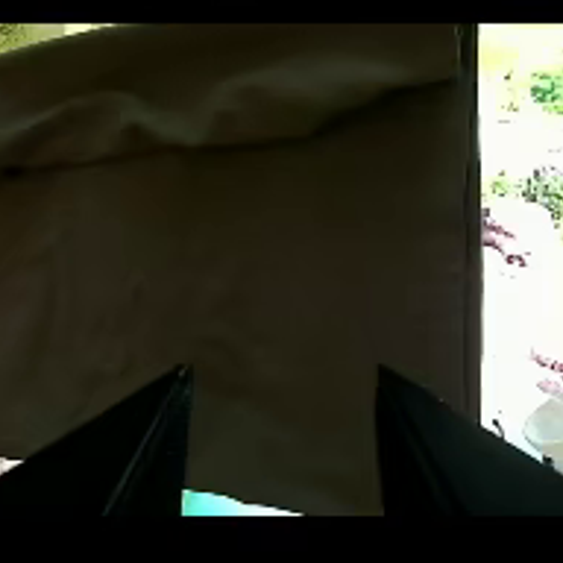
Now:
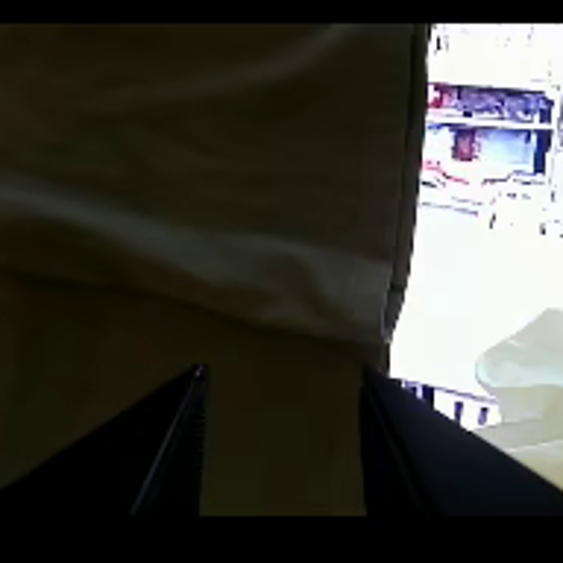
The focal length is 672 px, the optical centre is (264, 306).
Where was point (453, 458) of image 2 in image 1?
on the gripper
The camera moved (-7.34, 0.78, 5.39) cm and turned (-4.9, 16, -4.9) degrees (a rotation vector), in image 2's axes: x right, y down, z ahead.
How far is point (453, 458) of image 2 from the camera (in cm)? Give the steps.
Same point in image 1: it moves with the camera, so can't triangulate
Depth ≈ 11.5 cm
